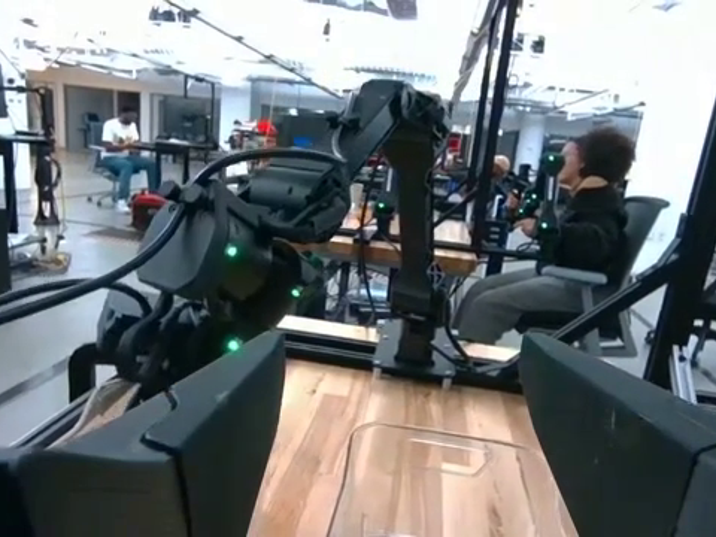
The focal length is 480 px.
What distance separates the spot at 173,146 from the camera? Report lengths in meters. -> 4.87 meters
Judge whether the spot at 225,29 lies more than 9 meters away from the camera. Reply YES or NO. -> NO
From this vantage point, how far off is the spot at 604,434? Report lengths in meters. -> 0.07 meters
Guess how far the spot at 303,455 is from the lens. Report lengths in meters. -> 0.54 meters
